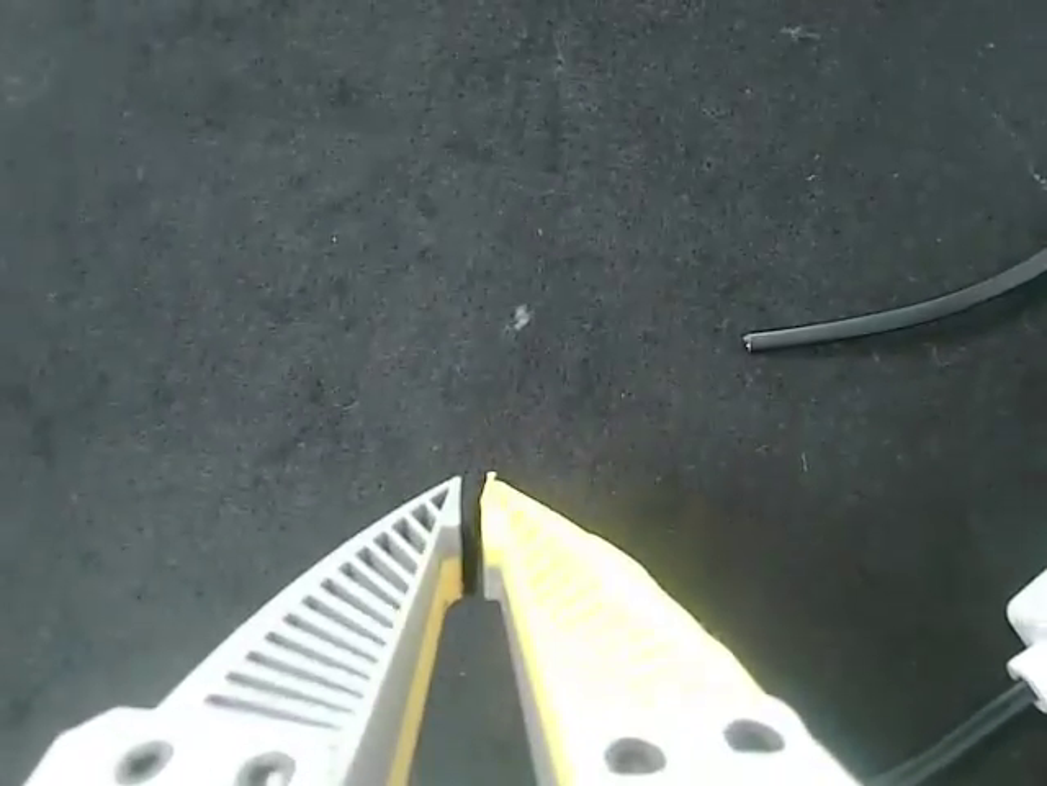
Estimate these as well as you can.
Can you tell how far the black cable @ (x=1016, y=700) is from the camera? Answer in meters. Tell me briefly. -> Somewhere near 0.159 metres.
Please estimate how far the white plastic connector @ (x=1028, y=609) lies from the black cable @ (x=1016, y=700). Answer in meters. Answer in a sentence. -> It comes to 0.021 metres.
